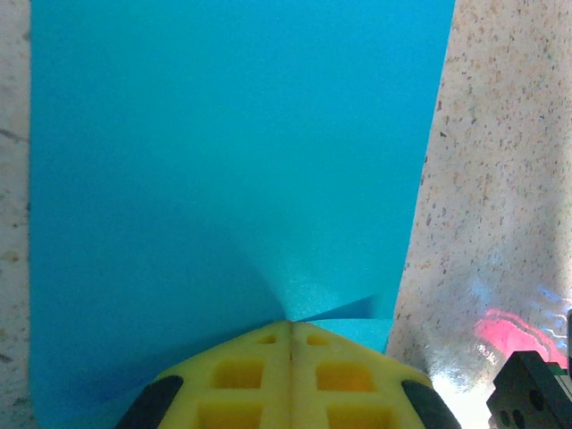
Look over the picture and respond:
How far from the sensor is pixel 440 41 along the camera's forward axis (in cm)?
10.9

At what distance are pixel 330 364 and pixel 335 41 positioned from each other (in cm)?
7.4

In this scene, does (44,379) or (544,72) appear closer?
(44,379)

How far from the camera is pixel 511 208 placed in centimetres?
16.6

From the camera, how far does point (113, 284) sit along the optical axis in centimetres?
6.6

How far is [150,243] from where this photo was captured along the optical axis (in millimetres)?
69

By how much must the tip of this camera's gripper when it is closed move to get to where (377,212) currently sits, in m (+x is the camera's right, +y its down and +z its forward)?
(0.027, -0.035, 0.013)

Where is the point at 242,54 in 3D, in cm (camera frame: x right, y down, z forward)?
(-0.9, -3.3, 7.3)

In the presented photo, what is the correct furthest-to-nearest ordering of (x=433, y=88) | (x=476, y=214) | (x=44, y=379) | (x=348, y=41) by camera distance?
(x=476, y=214) → (x=433, y=88) → (x=348, y=41) → (x=44, y=379)

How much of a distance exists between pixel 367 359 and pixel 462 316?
108 millimetres

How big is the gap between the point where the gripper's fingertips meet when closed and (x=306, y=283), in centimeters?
1.6

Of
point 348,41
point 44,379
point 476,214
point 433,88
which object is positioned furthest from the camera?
point 476,214

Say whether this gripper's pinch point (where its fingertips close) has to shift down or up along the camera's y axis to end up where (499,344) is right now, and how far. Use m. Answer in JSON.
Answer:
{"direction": "down", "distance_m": 0.038}

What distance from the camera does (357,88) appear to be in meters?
0.092

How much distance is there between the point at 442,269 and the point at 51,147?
13.4 cm

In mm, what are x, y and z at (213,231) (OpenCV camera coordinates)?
(-16, 4, 77)

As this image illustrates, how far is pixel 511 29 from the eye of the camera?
0.134 meters

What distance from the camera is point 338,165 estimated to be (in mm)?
94

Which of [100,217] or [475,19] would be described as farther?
[475,19]

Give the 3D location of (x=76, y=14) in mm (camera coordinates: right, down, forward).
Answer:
(-33, -31, 54)

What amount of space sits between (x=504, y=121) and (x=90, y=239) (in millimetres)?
158

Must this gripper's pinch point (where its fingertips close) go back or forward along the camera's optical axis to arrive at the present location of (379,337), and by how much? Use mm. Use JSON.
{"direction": "forward", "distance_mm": 26}

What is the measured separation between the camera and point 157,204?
0.226ft

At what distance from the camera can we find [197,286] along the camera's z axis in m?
0.077

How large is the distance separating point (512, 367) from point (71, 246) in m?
0.151

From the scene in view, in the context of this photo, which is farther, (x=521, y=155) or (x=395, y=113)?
(x=521, y=155)

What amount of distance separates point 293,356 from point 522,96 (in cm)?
15.2
